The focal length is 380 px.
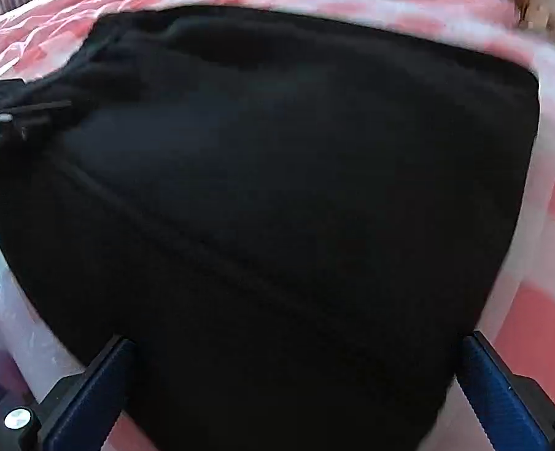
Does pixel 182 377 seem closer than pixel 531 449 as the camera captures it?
No

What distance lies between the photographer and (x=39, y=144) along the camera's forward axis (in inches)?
6.26

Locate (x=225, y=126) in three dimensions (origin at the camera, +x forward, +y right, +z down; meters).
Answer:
(0.144, -0.021, -0.038)

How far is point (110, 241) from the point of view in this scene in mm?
116

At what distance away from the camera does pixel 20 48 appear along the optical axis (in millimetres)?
567

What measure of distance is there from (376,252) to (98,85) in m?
0.182

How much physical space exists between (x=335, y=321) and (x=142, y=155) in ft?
0.305

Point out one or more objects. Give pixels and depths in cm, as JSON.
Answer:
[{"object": "pants", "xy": [273, 226], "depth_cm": 10.7}]

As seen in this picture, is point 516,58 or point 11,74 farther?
point 11,74

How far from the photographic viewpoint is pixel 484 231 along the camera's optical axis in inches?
4.83

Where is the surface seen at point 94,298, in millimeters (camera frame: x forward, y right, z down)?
(116, -62, 24)

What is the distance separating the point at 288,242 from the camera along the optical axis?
10.4 cm

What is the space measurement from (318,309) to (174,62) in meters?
0.174

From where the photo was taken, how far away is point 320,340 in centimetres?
9.0

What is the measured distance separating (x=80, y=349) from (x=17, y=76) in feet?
1.649

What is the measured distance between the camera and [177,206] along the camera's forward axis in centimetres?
11.4

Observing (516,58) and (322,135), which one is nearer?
(322,135)

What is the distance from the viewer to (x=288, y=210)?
0.364 ft
